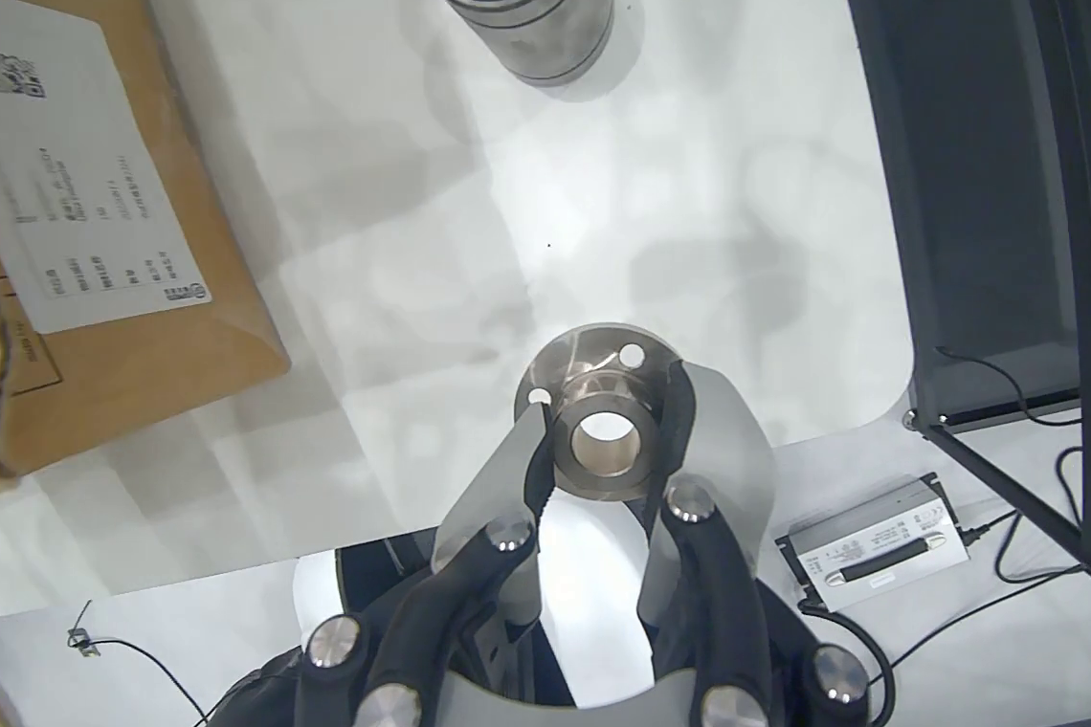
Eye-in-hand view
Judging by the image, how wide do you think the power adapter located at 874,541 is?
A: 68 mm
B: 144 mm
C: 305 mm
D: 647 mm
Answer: B
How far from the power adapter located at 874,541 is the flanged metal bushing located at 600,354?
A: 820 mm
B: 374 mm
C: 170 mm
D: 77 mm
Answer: A
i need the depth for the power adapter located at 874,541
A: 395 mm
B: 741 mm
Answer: B
